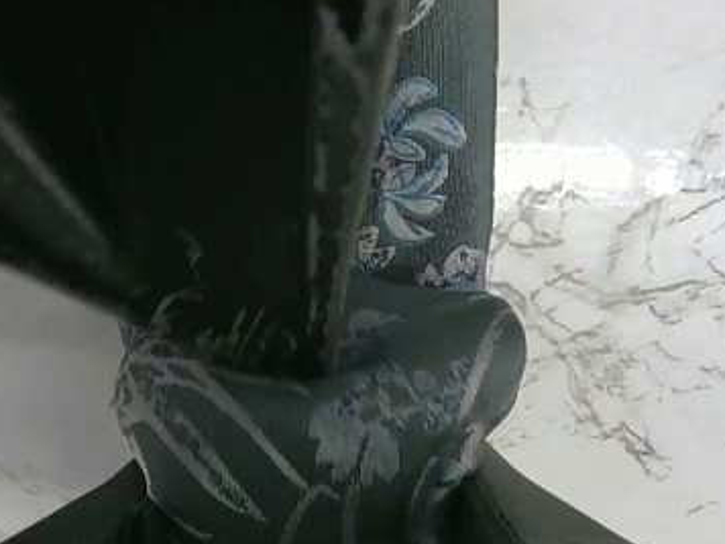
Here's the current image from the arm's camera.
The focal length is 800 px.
Please give distance of the spot at 577,25 from the spot at 129,298.
Options: 0.087 m | 0.056 m | 0.036 m | 0.023 m
Answer: 0.087 m
how much behind the spot at 220,367 is the spot at 577,25
Options: 0.036 m | 0.019 m | 0.010 m | 0.070 m
Answer: 0.036 m
Please compare the spot at 247,345 and the spot at 636,398 and say which is nearer to the camera.
Options: the spot at 636,398 | the spot at 247,345
Answer: the spot at 247,345
what depth is the spot at 444,35 at
Options: 0.125 m | 0.273 m | 0.057 m | 0.026 m
Answer: 0.125 m
